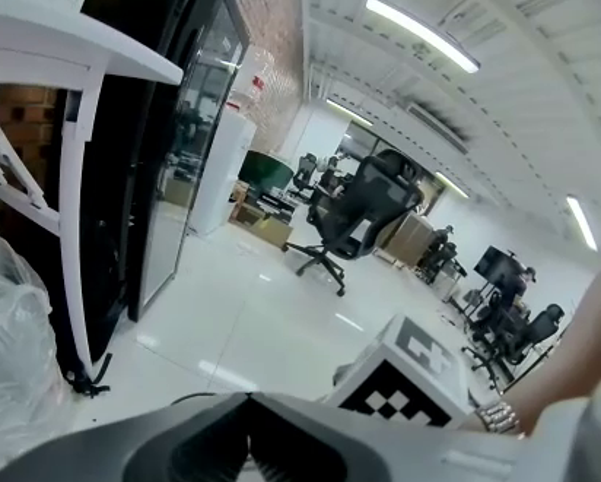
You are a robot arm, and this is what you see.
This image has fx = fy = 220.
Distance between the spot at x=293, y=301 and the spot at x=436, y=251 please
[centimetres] Measured point to point, the spot at x=293, y=301 and the spot at x=436, y=251 are 438.5 cm apart.
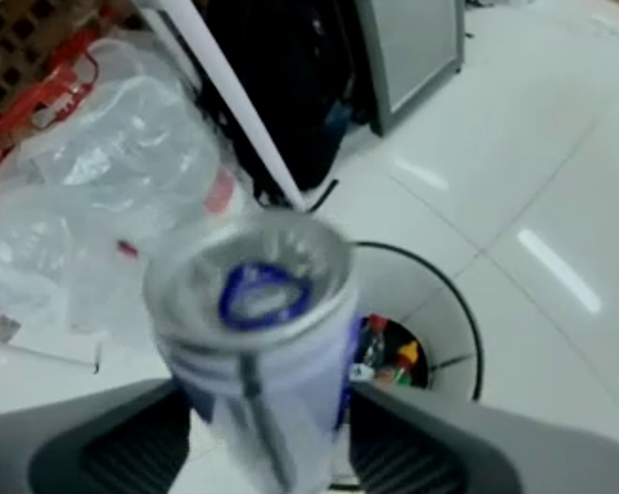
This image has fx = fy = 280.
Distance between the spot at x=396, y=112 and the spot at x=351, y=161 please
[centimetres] Measured point to point, the spot at x=396, y=112 and the spot at x=351, y=161 are 16.0 cm apart.
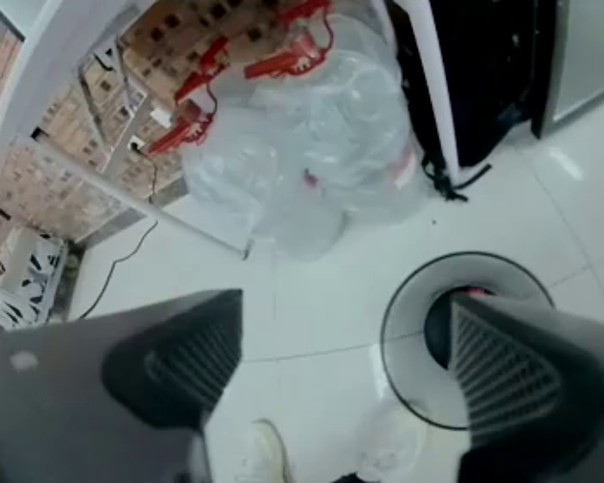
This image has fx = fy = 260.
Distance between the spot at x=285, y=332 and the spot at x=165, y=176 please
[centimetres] Measured point to point, the spot at x=285, y=332 and the spot at x=165, y=176 are 98.1 cm apart.
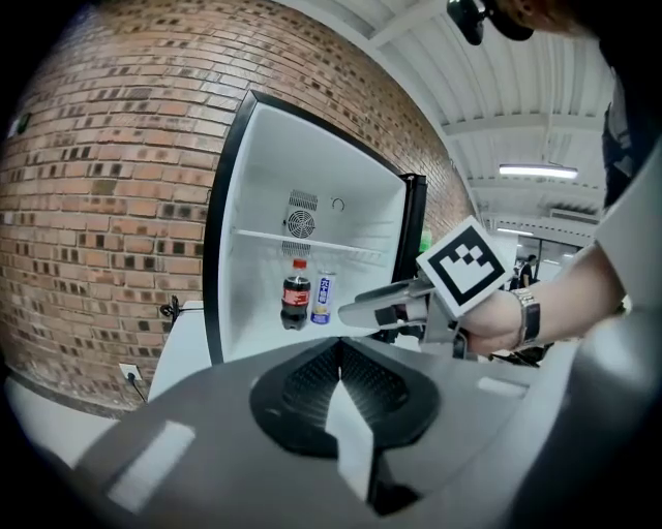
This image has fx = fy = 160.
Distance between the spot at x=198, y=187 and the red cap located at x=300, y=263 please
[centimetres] Measured point to point, the spot at x=198, y=187 and the red cap located at x=300, y=263 are 45.7 cm apart.
